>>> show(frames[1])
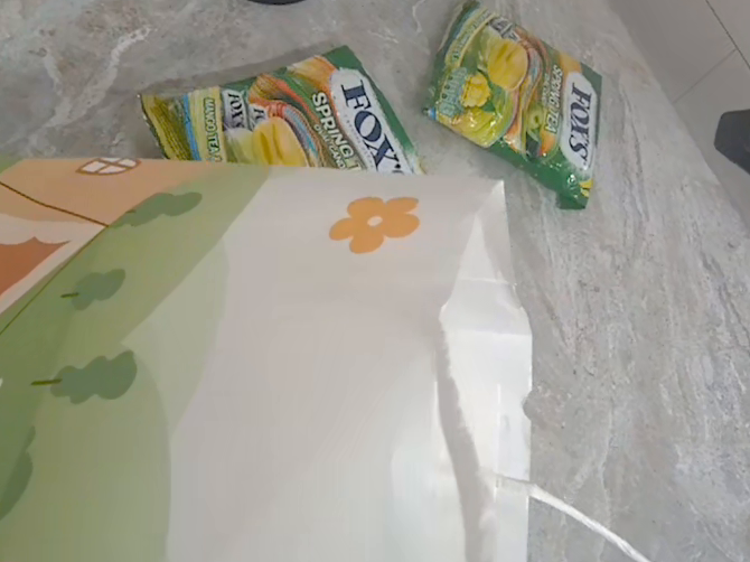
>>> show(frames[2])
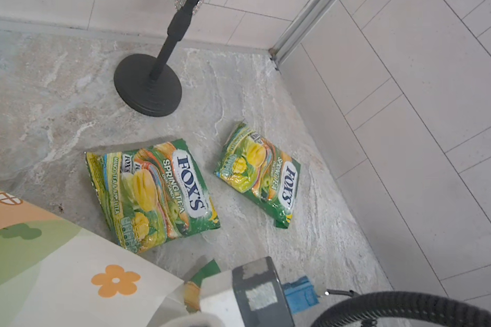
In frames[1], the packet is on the right.
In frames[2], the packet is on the left.
